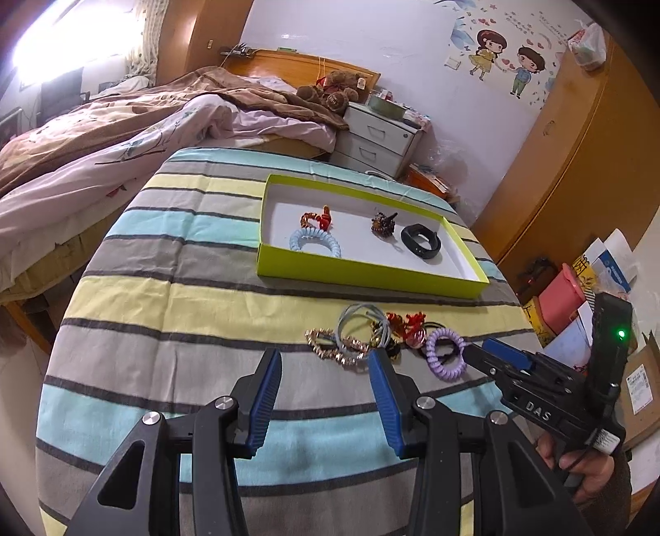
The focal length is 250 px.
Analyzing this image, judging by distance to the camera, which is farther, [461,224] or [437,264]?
[461,224]

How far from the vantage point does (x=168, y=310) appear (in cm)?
16.4

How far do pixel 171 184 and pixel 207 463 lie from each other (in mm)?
338

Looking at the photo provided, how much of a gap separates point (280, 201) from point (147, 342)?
23.2 cm

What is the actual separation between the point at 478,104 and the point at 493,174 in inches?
19.74

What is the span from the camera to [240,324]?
0.594ft

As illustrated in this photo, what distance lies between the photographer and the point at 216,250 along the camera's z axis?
0.220 meters

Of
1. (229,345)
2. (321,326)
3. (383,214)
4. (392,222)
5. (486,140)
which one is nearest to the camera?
(229,345)

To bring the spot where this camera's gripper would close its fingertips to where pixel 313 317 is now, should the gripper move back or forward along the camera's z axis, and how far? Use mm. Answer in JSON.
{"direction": "forward", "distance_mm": 78}

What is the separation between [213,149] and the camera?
365mm

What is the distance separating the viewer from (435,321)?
0.251 m

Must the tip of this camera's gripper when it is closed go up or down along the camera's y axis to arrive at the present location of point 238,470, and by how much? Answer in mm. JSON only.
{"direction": "down", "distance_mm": 71}

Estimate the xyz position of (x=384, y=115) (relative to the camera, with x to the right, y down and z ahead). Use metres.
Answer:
(0.297, -0.908, 1.077)

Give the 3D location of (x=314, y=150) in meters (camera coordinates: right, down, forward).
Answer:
(-0.066, -0.711, 1.168)

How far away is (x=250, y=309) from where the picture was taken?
0.193 metres

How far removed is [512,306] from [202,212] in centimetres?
45.9

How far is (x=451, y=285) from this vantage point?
26.7 cm

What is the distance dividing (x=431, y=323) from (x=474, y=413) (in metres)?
0.104

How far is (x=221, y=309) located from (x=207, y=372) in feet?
0.172

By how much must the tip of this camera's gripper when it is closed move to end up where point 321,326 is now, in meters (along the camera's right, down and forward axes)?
(-0.004, -0.004, 0.074)

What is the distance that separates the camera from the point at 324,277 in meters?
0.230

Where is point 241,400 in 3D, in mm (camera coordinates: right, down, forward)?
(-30, 39, 78)

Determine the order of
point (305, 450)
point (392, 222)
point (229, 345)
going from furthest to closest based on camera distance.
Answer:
1. point (392, 222)
2. point (229, 345)
3. point (305, 450)

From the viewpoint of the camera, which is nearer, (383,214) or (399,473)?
(399,473)

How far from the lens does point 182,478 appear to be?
0.096m

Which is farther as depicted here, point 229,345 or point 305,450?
point 229,345

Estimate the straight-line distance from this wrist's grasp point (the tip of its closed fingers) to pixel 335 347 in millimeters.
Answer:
65
